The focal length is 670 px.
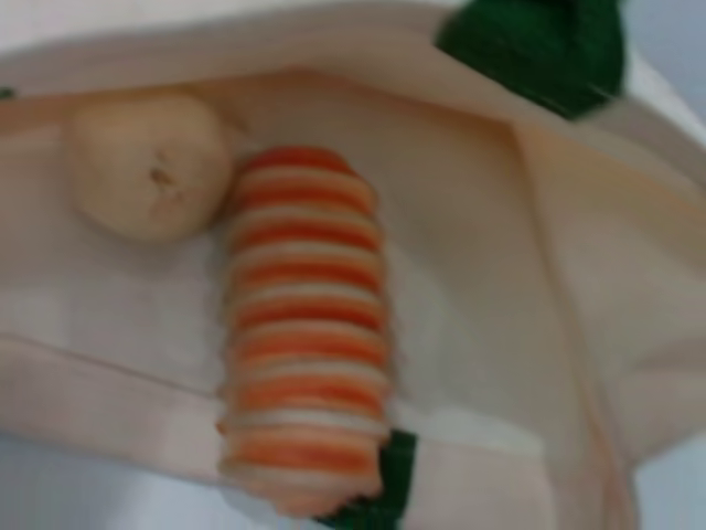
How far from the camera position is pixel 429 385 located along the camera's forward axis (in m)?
0.27

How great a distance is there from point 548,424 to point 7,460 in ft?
0.65

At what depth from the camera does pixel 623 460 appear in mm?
274

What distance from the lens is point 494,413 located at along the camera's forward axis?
271 mm

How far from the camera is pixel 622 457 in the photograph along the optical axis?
27.4 centimetres

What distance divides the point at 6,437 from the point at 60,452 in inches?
0.70

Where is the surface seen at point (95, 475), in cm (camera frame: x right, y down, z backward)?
(-8.8, 6.9, -22.4)

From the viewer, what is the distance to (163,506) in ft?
0.74

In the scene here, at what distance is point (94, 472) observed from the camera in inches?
8.84

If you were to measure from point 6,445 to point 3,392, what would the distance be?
1.7 cm

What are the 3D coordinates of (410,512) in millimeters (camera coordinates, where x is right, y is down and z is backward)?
(19, 91, -248)

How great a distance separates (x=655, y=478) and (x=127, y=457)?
0.21m

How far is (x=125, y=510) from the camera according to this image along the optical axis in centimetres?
22.2

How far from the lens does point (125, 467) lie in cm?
22.7

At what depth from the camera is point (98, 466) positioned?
22.6cm

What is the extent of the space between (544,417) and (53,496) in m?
0.18

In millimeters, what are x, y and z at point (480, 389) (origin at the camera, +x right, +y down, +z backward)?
(49, 50, -272)

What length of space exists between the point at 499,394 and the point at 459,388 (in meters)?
0.02
